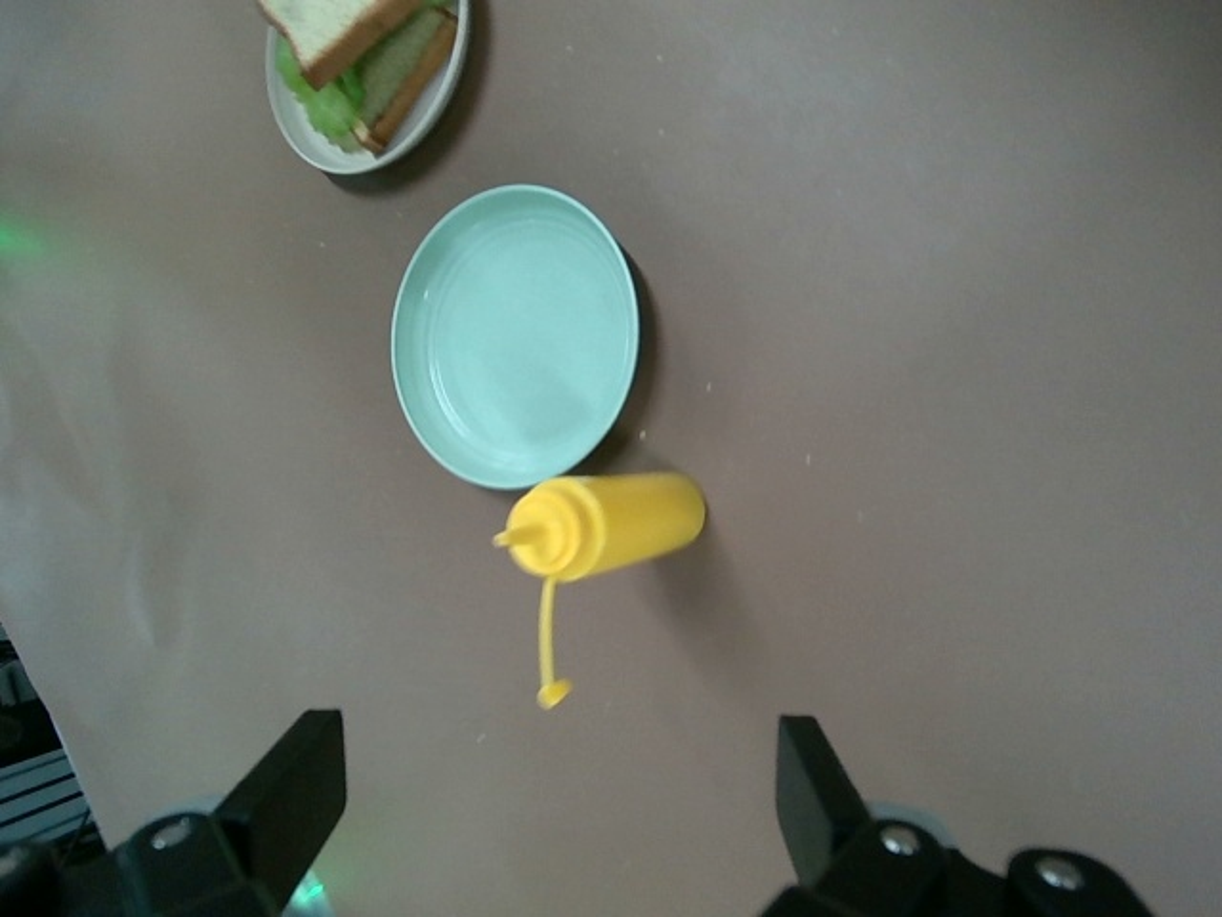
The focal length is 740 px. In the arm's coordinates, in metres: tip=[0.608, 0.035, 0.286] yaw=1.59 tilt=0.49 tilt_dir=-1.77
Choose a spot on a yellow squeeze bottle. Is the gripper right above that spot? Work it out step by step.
Yellow squeeze bottle: at (575, 530)
Spot straight below the gripper: (827, 557)
Error right in the image: about -0.080 m
Error up in the image: about 0.028 m
Image right, in the arm's axes = (cos(yaw), sin(yaw)) = (cos(1.59), sin(1.59)) = (-0.019, 1.000)
Image up, in the arm's axes = (-sin(yaw), cos(yaw)) = (-1.000, -0.019)
Move = error right * image right + error up * image up = -0.080 * (-0.019, 1.000) + 0.028 * (-1.000, -0.019) = (-0.026, -0.081) m
Goal = tip + move = (0.608, 0.035) + (-0.026, -0.081) = (0.582, -0.046) m
Length of the move = sqrt((-0.026)^2 + (-0.081)^2) = 0.085 m
Lined up (within 0.02 m)? 0.085 >= 0.02, so no
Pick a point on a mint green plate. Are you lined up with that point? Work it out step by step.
Mint green plate: at (516, 333)
Spot straight below the gripper: (827, 557)
Error right in the image: about -0.206 m
Error up in the image: about 0.145 m
Image right, in the arm's axes = (cos(yaw), sin(yaw)) = (cos(1.59), sin(1.59)) = (-0.019, 1.000)
Image up, in the arm's axes = (-sin(yaw), cos(yaw)) = (-1.000, -0.019)
Move = error right * image right + error up * image up = -0.206 * (-0.019, 1.000) + 0.145 * (-1.000, -0.019) = (-0.141, -0.209) m
Goal = tip + move = (0.608, 0.035) + (-0.141, -0.209) = (0.467, -0.174) m
Length of the move = sqrt((-0.141)^2 + (-0.209)^2) = 0.252 m
Lined up (within 0.02 m)? 0.252 >= 0.02, so no
